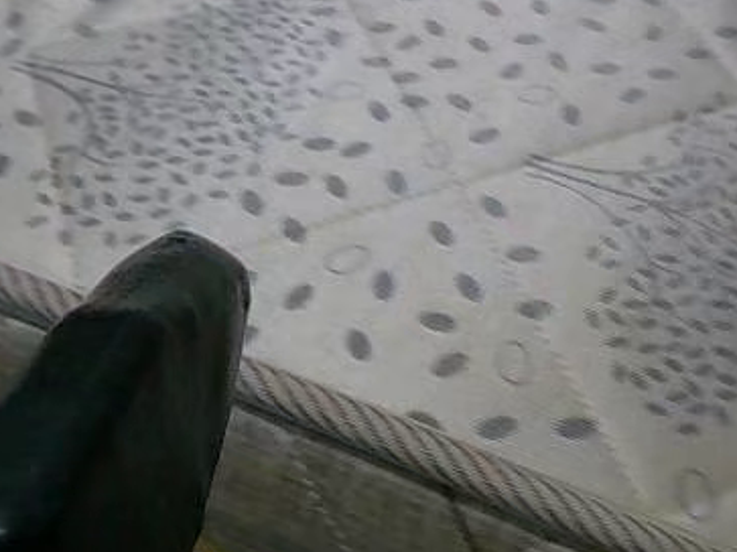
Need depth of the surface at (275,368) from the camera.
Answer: The camera is 197 mm from the surface at (275,368).
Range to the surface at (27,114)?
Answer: It's about 250 mm away.
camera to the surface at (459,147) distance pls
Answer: 235 mm, roughly.
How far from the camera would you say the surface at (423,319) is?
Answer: The depth is 205 mm.
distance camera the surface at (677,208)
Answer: Estimated at 220 mm.
